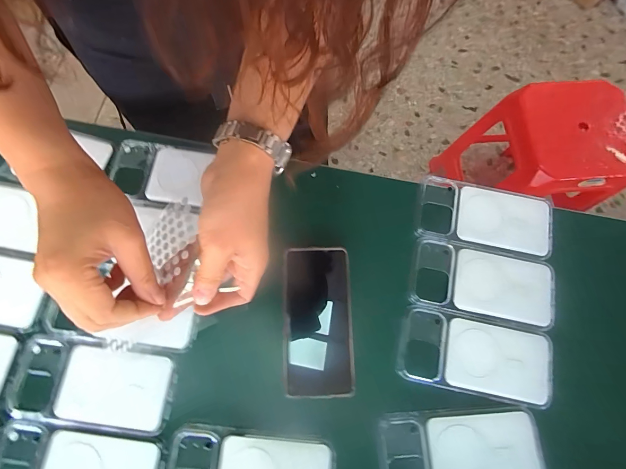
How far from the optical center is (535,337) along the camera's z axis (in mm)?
354

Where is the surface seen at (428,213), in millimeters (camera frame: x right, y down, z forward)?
(144, -26, 391)

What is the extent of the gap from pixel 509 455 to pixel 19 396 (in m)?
0.51

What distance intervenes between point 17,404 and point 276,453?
0.896ft

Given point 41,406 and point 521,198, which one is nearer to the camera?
point 41,406

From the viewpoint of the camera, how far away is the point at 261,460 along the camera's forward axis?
0.32 m

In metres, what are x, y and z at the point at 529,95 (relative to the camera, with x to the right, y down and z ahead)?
(0.569, -0.366, 0.826)

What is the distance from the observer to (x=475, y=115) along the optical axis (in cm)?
129.0

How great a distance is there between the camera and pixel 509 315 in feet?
1.17

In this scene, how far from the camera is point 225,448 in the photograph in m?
0.32

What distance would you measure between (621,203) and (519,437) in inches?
57.86

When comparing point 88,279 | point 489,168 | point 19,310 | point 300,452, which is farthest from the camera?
point 489,168

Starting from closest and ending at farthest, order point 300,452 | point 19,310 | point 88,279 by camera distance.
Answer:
point 88,279
point 300,452
point 19,310

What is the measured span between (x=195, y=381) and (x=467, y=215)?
363mm

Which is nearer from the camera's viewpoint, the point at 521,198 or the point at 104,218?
the point at 104,218

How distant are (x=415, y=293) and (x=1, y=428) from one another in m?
0.46

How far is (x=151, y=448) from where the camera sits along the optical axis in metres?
0.32

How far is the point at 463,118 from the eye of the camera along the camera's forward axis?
1301 mm

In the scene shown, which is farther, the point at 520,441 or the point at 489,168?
the point at 489,168

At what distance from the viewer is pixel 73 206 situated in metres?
0.21

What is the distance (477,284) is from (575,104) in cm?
77.1

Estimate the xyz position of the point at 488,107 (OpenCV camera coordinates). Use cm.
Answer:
(71.5, -51.8, 128.1)

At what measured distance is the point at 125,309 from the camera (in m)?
0.23
